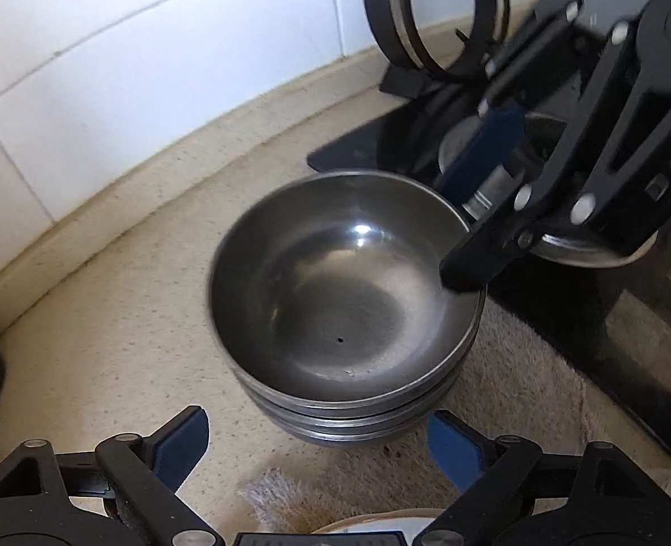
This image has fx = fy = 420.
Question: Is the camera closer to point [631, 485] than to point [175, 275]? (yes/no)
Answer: yes

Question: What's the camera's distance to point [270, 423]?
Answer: 0.213 m

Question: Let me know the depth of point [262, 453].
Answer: 0.203 m

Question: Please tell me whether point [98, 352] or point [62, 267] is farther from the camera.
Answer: point [62, 267]

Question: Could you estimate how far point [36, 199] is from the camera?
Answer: 0.269 m

